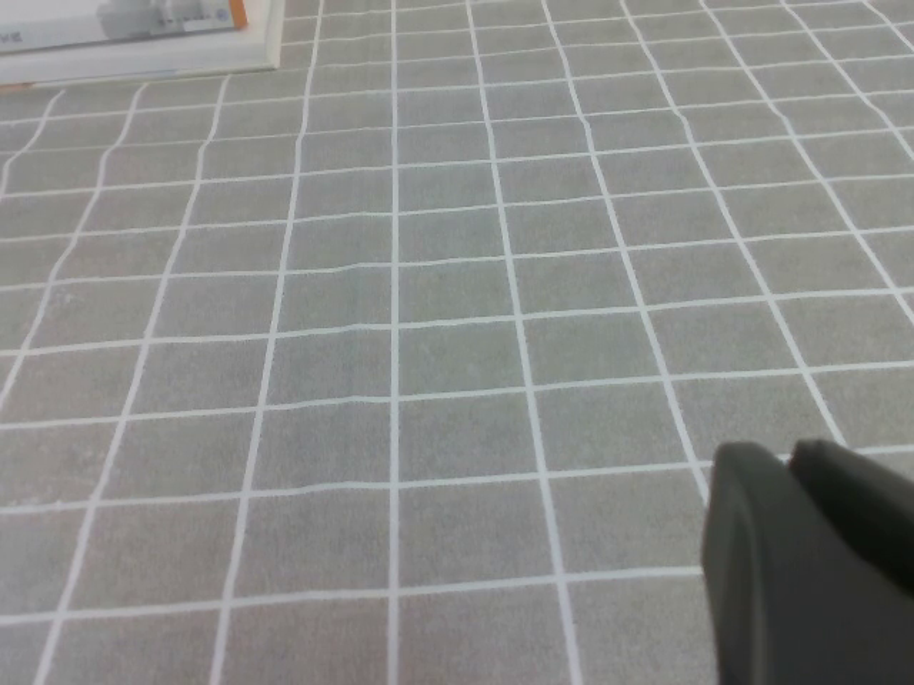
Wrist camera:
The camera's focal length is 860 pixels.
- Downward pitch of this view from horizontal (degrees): 42°
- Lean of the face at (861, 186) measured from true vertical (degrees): 90°
